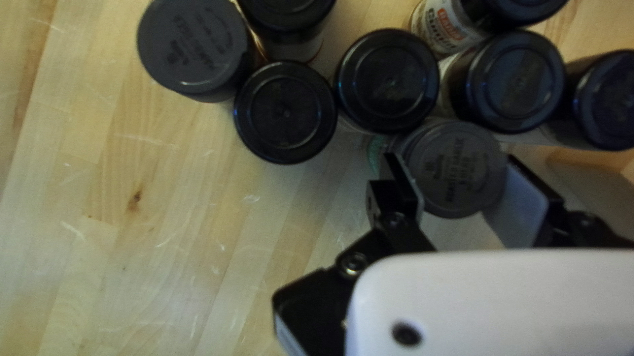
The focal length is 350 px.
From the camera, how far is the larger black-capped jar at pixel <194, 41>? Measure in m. Roughly 0.14 m.
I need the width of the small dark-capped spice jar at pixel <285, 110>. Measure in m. It measures about 0.04 m.
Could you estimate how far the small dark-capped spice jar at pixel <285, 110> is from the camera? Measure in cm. 15 cm from the camera.
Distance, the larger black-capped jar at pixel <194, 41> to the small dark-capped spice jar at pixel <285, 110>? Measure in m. Estimated: 0.04 m.
